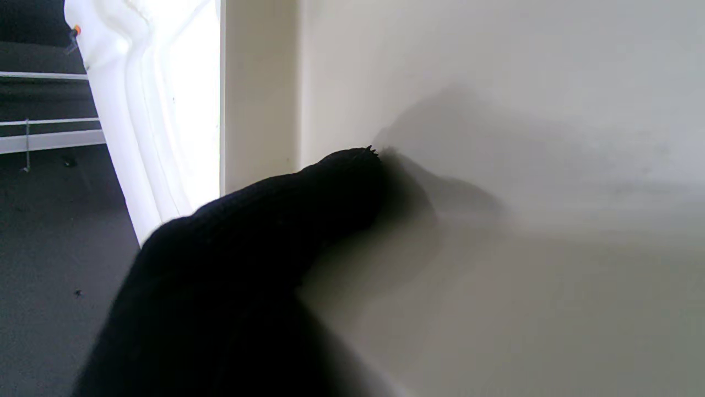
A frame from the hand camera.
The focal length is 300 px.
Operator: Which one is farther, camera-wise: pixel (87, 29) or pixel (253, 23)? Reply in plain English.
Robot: Pixel (87, 29) is farther.
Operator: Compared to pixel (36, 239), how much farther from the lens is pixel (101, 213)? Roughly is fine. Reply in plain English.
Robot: by 0.3m
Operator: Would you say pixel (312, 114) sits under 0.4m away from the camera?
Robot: yes
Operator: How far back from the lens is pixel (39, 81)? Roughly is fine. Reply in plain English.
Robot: Roughly 2.4m from the viewpoint.
